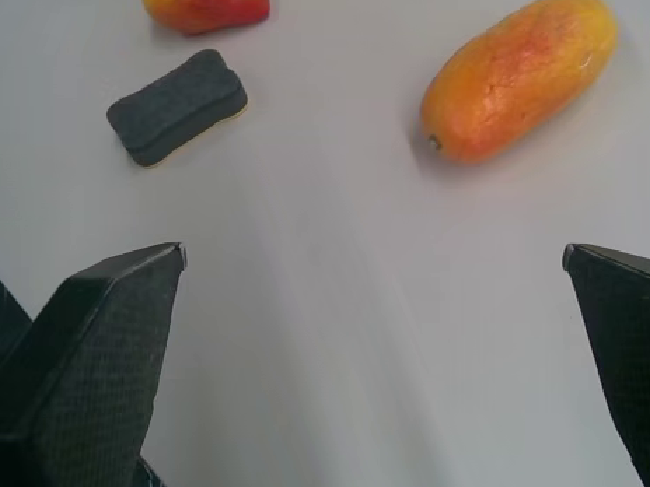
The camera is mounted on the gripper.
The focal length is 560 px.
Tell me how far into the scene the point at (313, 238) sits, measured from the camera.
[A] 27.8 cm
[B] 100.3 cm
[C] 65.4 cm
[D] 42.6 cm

[A]

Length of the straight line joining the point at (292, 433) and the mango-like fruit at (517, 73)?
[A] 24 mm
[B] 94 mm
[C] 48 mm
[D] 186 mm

[D]

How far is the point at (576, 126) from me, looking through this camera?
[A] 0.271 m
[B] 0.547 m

[A]

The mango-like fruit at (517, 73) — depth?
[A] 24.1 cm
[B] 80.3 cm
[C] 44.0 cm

[A]

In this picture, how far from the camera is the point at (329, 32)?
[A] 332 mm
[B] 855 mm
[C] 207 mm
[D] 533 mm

[A]

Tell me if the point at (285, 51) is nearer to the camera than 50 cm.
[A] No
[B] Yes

[B]

